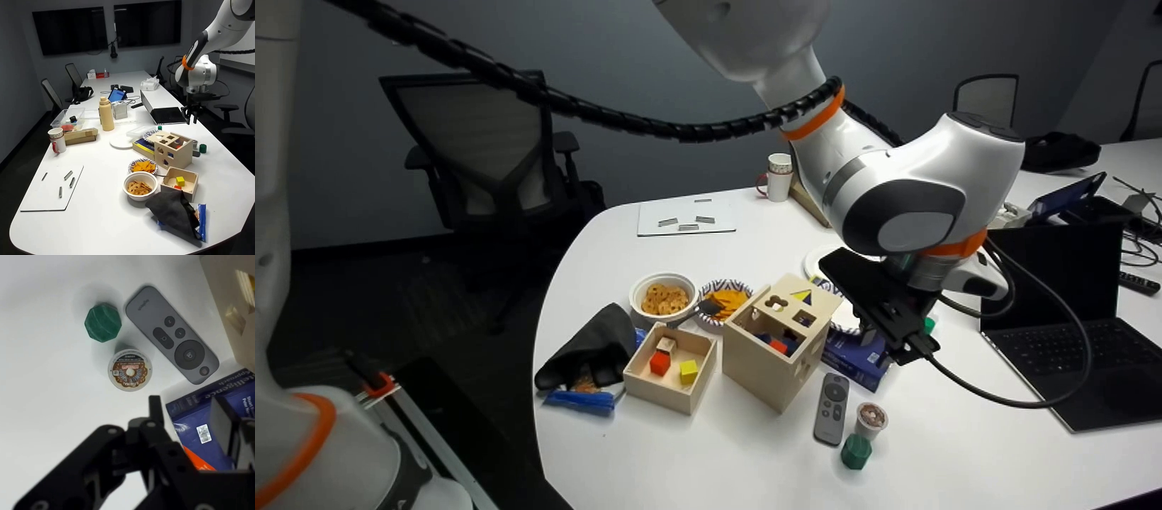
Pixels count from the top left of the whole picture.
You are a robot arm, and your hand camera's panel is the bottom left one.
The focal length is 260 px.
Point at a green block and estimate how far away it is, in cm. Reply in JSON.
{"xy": [103, 322], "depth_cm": 27.8}
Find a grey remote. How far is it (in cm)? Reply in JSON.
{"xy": [162, 312], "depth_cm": 31.3}
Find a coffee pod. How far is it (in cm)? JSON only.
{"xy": [129, 370], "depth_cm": 29.1}
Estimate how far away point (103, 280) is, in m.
0.30
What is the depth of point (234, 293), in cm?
25.2
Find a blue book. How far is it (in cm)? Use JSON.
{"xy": [203, 414], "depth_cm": 31.8}
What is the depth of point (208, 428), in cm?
32.2
